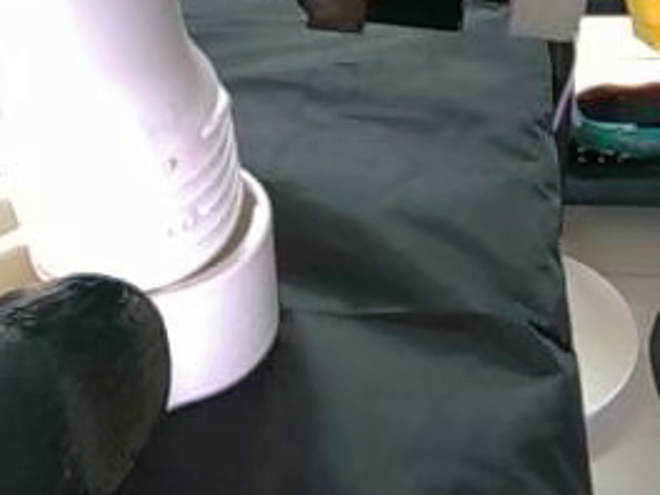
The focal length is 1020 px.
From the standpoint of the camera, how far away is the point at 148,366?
0.096 m

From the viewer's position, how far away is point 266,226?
0.740 feet

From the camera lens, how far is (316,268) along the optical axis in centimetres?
26.3

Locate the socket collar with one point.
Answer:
(206, 313)

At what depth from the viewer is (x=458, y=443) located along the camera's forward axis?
216 millimetres

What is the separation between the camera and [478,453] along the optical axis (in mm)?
214

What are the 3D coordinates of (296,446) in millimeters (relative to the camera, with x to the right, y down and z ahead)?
(-7, 43, 219)

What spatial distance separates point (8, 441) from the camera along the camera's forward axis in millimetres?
68

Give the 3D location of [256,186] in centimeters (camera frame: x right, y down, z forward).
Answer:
(-1.7, -1.4, 23.2)

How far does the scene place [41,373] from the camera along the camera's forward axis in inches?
2.96

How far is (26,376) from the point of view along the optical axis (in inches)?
2.90
